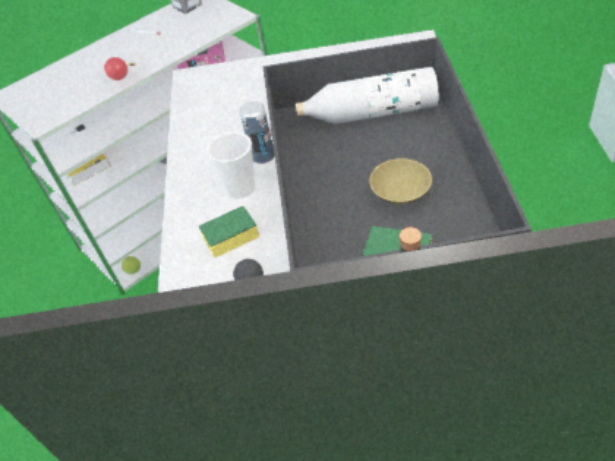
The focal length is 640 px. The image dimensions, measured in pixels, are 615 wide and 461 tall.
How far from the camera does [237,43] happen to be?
7.385 ft

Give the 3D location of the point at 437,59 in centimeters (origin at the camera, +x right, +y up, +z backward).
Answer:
(29.6, 39.0, -146.1)

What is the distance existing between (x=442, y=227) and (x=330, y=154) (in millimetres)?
319

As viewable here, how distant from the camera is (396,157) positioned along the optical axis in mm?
1365

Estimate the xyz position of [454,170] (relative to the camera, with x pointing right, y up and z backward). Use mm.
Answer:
(304, 124, -1316)

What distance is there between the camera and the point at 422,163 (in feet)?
4.406

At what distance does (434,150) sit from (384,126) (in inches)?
5.36

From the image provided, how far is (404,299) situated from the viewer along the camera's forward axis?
1.879ft

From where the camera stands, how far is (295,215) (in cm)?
128.7

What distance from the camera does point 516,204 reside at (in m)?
1.076

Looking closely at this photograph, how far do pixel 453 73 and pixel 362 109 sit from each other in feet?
0.677

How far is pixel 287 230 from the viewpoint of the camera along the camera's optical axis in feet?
3.618

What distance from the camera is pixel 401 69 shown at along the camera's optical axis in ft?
4.877

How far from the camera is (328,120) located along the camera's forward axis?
56.43 inches

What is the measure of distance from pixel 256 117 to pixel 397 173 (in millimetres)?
307

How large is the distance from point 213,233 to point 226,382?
61.4 cm

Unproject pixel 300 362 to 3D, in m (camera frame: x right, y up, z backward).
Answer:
(-0.006, -0.129, -0.632)
